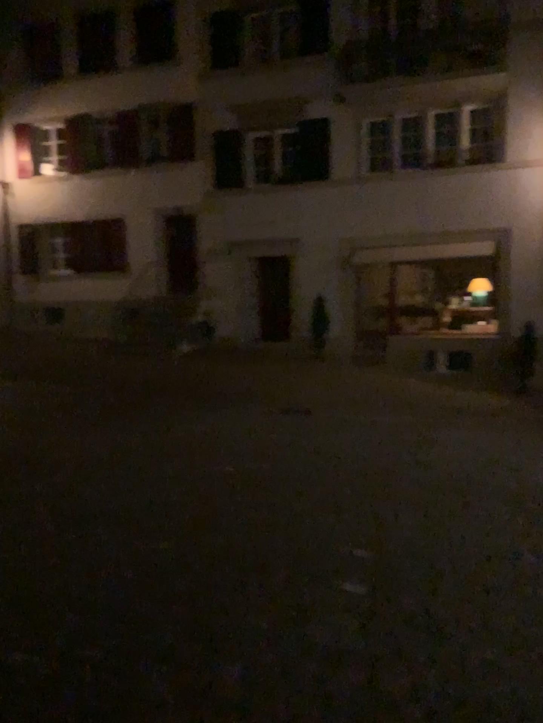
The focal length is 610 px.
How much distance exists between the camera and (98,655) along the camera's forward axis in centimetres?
261

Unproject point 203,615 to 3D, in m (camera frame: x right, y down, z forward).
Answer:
(-0.32, 1.27, 2.96)

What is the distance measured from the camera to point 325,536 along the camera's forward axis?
13.2 feet

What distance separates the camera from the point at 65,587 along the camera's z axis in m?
3.17

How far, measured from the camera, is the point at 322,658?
266 cm

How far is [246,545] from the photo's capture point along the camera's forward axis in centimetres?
383

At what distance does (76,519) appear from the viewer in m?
4.03

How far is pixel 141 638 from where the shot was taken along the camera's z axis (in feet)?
9.00

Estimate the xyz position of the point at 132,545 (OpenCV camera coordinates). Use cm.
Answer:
(-84, 117, 372)

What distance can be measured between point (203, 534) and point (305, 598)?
1007 mm

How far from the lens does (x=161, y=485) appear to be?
481 cm

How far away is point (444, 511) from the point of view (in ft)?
15.1

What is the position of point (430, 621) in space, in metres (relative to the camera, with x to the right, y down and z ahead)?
(0.79, 1.33, 3.03)

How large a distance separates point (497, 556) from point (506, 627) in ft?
2.93
